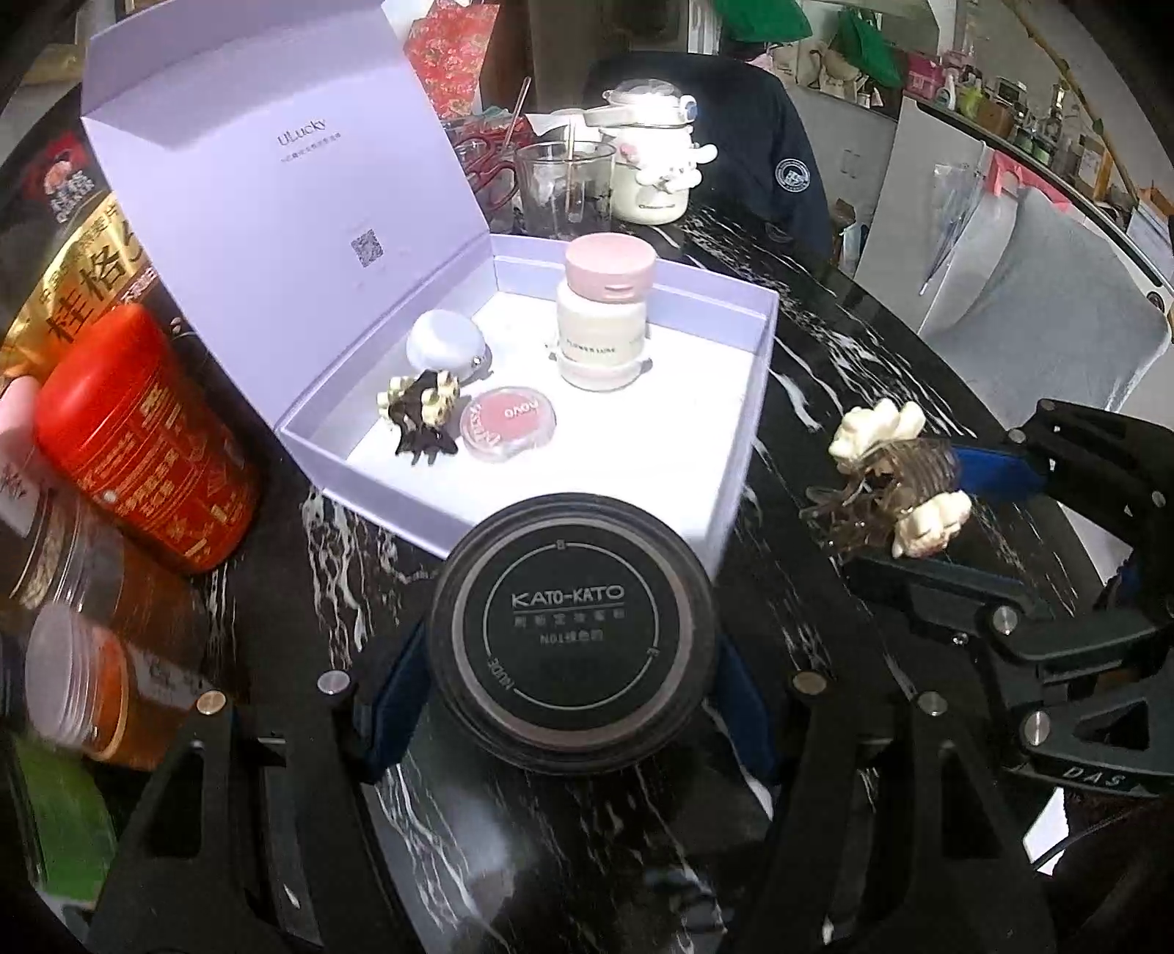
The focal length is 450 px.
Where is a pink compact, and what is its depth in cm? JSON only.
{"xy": [503, 422], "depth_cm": 25.9}
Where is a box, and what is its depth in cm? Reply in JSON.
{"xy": [271, 144], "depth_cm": 15.4}
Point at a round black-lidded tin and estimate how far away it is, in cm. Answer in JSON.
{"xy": [572, 617], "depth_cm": 9.2}
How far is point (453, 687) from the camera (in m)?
0.08
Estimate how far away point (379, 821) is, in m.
0.14
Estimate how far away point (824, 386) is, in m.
0.29
